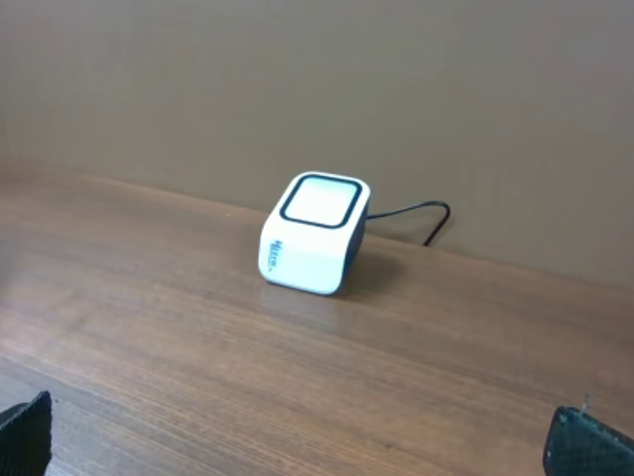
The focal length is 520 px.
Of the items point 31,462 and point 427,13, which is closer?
point 31,462

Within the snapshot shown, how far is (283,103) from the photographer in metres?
0.64

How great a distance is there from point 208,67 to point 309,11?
154mm

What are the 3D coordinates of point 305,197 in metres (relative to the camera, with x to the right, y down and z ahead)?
(-0.012, -0.043, 0.545)

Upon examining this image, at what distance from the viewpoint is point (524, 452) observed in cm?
34.5

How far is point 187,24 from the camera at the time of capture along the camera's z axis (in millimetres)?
654

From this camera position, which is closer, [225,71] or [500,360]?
[500,360]

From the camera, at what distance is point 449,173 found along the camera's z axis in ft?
1.97

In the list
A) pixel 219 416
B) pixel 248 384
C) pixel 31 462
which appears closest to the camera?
pixel 31 462

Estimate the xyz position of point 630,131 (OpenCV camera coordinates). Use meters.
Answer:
(0.308, -0.105, 0.519)

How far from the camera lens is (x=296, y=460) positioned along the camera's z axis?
0.33 m

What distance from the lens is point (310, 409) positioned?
36.7 centimetres

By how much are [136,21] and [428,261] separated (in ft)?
1.61

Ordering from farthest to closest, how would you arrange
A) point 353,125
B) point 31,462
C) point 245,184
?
point 245,184 > point 353,125 > point 31,462

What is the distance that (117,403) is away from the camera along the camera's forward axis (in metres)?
0.36

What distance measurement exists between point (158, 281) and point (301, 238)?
0.15 metres

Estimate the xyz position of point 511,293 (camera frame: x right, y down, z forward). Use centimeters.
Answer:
(20.2, 5.7, 54.5)

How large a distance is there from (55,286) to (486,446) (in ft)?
1.34

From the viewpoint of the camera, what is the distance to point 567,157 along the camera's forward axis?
549 millimetres

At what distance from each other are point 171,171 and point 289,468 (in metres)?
0.53

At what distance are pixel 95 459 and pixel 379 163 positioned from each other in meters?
0.44

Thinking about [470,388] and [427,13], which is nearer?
[470,388]

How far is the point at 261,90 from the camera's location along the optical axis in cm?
64.9
